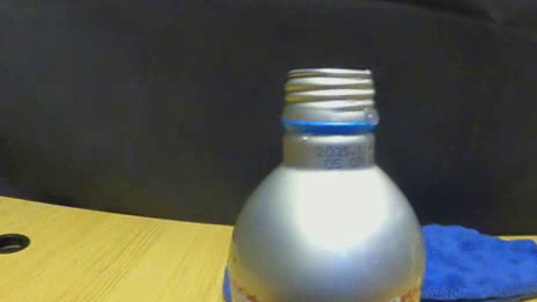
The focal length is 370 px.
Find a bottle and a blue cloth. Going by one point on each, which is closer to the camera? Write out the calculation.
Bottle: at (328, 235), depth ≈ 9.2 cm
Blue cloth: at (486, 270), depth ≈ 30.6 cm
Compare the depths: 9.2 < 30.6
Closer: bottle
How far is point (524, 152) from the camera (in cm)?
41.7
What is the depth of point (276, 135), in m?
0.39
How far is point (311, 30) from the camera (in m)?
0.35
